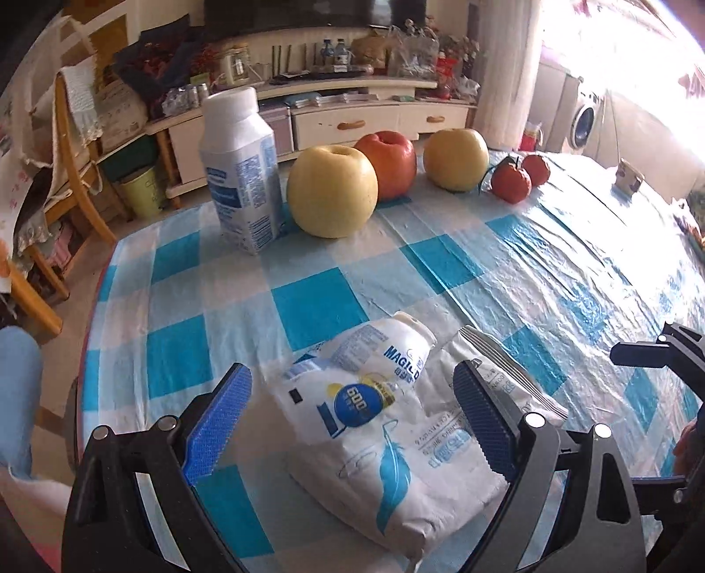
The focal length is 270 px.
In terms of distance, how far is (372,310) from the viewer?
190 millimetres

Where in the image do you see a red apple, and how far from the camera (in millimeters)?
(390, 161), 235 millimeters

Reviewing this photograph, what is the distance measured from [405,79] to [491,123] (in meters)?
0.673

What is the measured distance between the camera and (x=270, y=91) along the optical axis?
0.883m

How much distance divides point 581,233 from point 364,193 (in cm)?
30.7

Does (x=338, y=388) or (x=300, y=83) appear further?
(x=300, y=83)

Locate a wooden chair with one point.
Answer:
(75, 176)

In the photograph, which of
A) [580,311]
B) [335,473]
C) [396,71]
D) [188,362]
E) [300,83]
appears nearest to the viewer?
[335,473]

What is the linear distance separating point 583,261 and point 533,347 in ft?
0.545

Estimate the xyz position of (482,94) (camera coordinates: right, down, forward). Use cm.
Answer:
(80.9, -124.6, 123.9)

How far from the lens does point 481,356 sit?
152 millimetres

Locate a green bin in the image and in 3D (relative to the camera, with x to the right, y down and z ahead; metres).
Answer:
(141,190), at (-0.992, -0.474, 0.908)

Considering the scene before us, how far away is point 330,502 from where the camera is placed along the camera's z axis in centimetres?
10.4

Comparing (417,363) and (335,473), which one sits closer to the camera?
(335,473)

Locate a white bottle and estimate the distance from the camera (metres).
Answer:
(243, 172), 0.165 metres

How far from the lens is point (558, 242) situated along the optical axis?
0.819 ft

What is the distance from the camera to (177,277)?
207 mm

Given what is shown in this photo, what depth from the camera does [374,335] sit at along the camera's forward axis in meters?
0.147

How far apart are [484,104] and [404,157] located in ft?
5.478

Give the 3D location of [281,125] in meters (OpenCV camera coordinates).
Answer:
(-0.315, -0.715, 0.982)

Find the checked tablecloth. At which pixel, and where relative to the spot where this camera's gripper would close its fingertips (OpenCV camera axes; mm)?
[317, 304], offset (-26, -26, 62)

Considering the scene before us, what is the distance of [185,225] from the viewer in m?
0.254

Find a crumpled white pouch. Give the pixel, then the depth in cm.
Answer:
(429, 470), 10.4 cm
